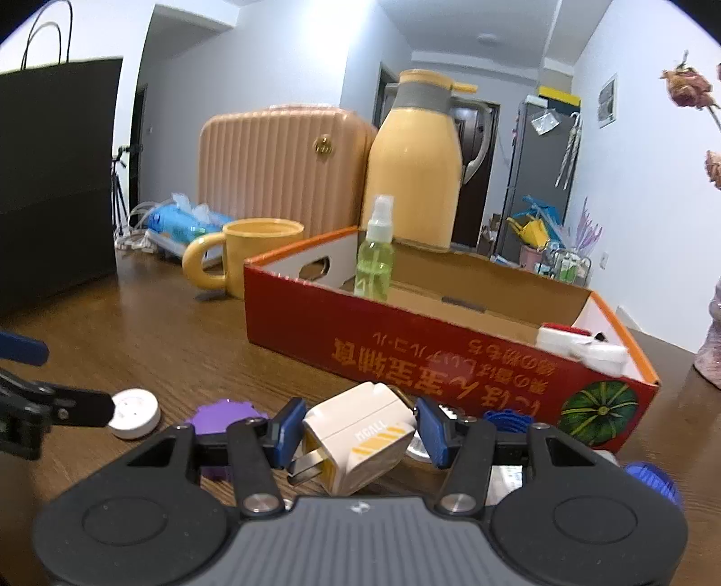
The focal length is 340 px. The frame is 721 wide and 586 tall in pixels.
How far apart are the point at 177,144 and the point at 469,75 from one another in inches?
147.97

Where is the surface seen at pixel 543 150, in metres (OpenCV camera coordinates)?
(1.536, -1.484, 2.252)

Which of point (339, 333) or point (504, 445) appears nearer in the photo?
point (504, 445)

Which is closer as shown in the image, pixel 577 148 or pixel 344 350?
pixel 344 350

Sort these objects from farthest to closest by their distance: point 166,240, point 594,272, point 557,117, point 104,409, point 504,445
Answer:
point 557,117 > point 594,272 > point 166,240 > point 104,409 > point 504,445

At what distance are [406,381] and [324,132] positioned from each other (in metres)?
0.37

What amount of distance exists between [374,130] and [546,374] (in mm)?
448

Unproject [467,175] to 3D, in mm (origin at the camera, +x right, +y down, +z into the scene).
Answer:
(150, -212, 424)

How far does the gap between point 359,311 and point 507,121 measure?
4603 millimetres

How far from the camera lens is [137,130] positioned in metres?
3.03

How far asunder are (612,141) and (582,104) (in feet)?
3.45

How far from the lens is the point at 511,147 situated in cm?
354.4

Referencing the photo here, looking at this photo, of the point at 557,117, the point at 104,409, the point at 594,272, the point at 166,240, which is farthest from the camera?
the point at 557,117

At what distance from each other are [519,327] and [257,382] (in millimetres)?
310

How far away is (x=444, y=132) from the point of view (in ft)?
1.29

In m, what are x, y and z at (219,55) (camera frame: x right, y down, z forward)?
(-1.475, -2.804, 2.385)

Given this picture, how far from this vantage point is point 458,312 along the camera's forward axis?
0.40 m

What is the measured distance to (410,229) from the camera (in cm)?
43.9

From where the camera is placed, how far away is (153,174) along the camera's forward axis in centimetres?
324.8

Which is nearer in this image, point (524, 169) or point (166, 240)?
point (166, 240)

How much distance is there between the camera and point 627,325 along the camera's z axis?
1.03m

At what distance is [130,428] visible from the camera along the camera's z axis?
160mm

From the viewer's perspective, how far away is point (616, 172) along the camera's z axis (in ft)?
4.32
